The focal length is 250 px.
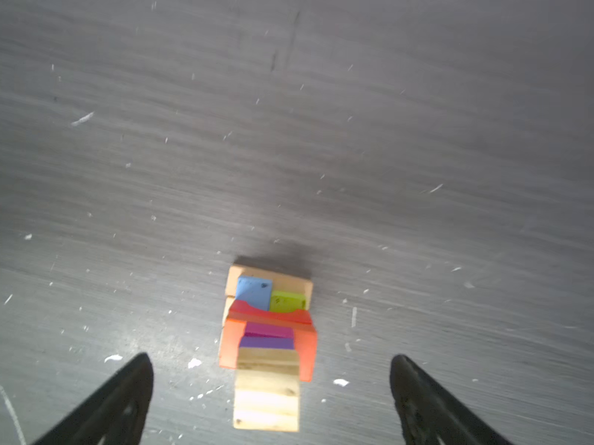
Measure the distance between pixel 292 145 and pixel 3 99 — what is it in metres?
0.282

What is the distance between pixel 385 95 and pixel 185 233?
8.88 inches

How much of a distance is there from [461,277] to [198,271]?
0.245 m

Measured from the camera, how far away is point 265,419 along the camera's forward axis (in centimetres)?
11.2

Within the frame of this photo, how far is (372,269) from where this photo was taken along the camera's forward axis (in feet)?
0.787

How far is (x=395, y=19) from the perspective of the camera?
251 mm

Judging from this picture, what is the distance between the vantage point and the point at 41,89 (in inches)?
8.54

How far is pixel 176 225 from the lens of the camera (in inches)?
8.85

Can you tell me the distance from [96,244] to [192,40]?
0.204m

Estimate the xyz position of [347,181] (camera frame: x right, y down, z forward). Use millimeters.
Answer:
(46, -36, 241)

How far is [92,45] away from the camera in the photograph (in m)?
0.223

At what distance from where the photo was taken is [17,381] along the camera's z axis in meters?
0.206

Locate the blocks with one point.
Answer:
(270, 359)

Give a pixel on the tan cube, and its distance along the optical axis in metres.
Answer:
[265,401], 0.112 metres

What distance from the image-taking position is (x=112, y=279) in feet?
0.713

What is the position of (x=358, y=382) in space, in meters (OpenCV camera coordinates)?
(0.055, 0.138, 0.234)

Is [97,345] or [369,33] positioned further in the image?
[369,33]

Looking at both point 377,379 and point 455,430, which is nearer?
point 455,430

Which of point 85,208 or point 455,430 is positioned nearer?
point 455,430
